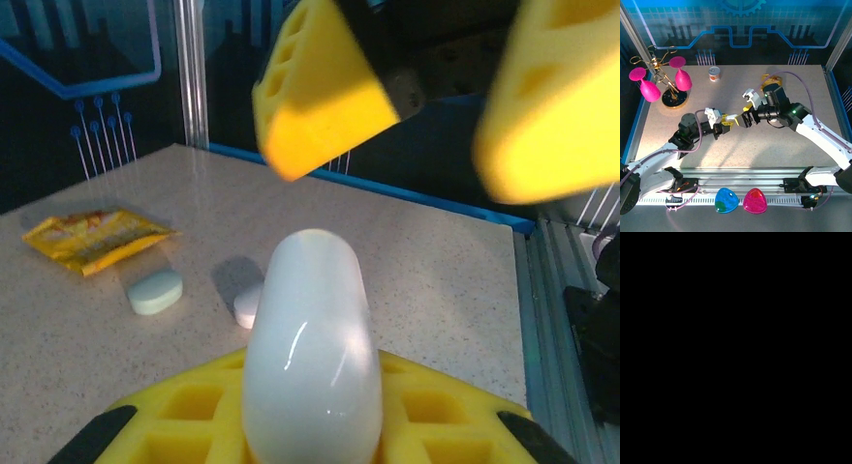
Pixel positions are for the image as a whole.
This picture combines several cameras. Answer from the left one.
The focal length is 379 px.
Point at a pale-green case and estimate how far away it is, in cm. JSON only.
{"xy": [156, 291], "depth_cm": 39.9}
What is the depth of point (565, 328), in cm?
43.1
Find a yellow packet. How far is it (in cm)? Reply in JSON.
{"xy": [98, 237], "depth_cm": 48.8}
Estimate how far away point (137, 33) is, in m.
0.673
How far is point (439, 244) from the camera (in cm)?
56.5
